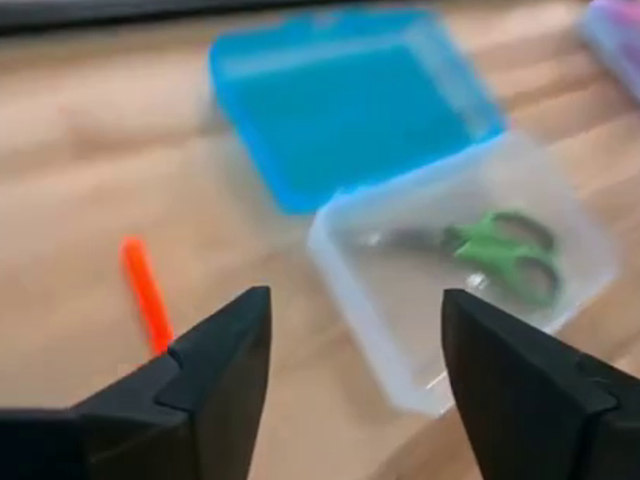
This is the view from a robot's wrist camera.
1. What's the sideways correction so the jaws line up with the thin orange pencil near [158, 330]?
Something like 9.6 cm to the left.
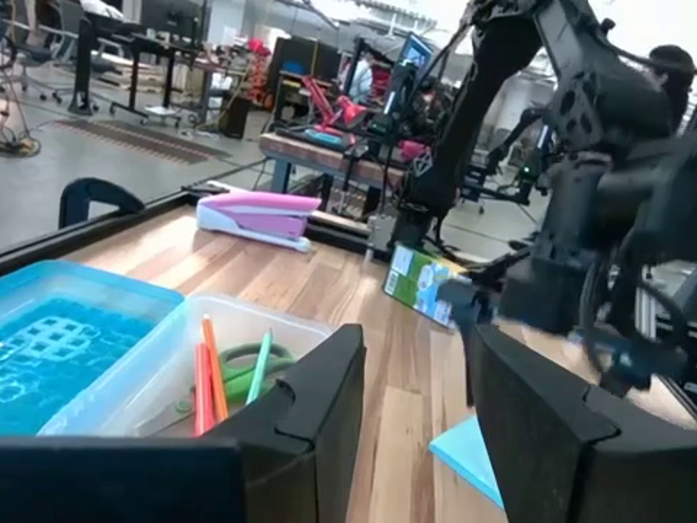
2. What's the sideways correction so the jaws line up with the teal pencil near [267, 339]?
Something like 11.1 cm to the left.
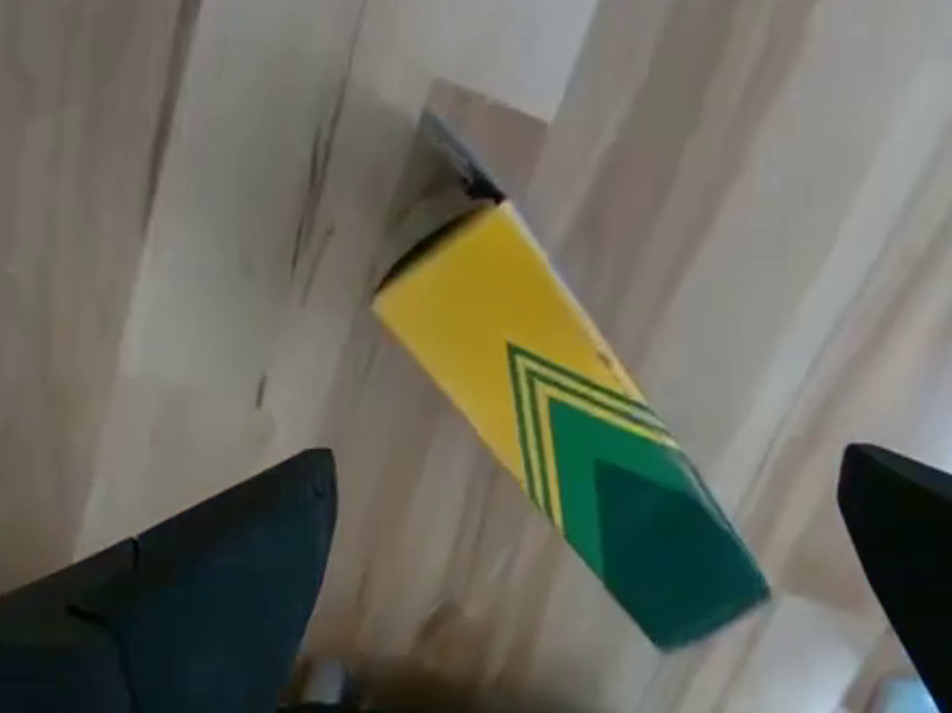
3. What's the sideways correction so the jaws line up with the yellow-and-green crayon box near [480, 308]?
Something like 1.9 cm to the left.
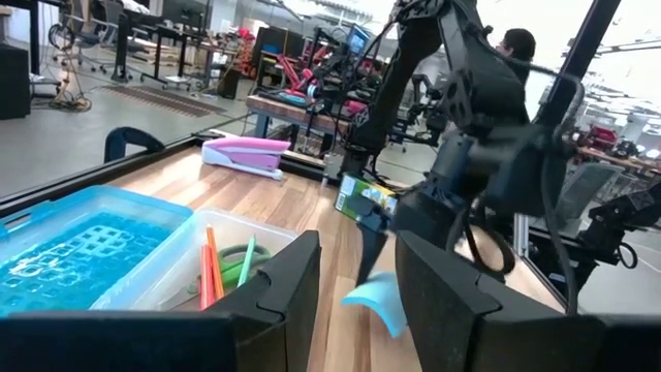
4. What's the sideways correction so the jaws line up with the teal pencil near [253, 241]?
Something like 11.1 cm to the left.
